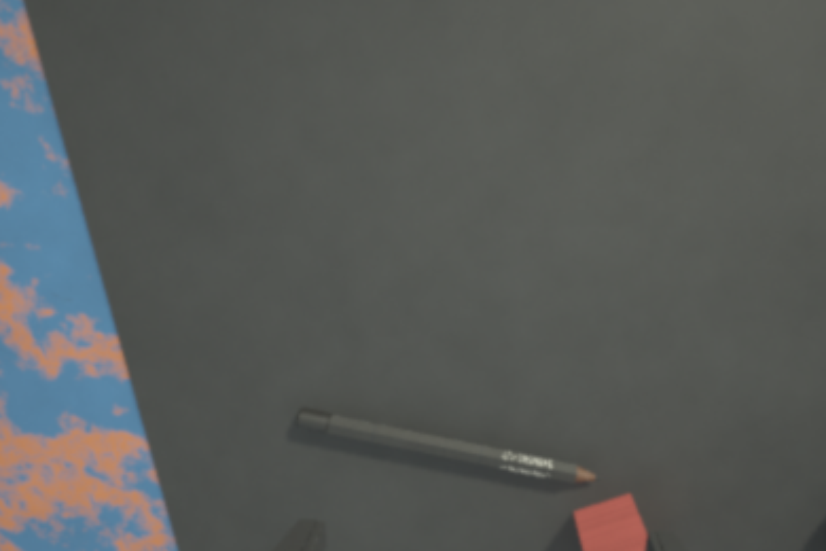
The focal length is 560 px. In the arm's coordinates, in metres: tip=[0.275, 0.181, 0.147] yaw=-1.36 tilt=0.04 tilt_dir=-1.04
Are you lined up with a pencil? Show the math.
Pencil: pixel (439, 446)
Spot straight below the gripper: (483, 343)
Gap right in the picture ≈ -0.019 m
Gap up in the picture ≈ -0.048 m
Picture right, in the arm's axes = (cos(yaw), sin(yaw)) = (cos(-1.36), sin(-1.36)) = (0.209, -0.978)
Picture up, in the arm's axes = (-sin(yaw), cos(yaw)) = (0.978, 0.209)
Move = gap right × picture right + gap up × picture up = -0.019 × (0.209, -0.978) + (-0.048) × (0.978, 0.209) = (-0.051, 0.009) m
New position = tip + move = (0.275, 0.181) + (-0.051, 0.009) = (0.224, 0.190) m
Length of the move = √((-0.051)² + 0.009²) = 0.052 m
Lined up (within 0.02 m)? 0.052 ≥ 0.02, so no
